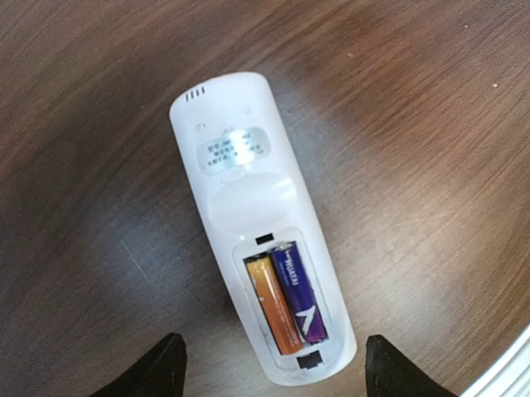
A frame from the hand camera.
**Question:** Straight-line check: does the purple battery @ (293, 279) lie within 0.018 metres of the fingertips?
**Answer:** no

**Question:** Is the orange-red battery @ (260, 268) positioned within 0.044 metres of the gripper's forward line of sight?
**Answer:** yes

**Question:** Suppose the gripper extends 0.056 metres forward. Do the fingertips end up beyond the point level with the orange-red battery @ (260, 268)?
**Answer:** yes

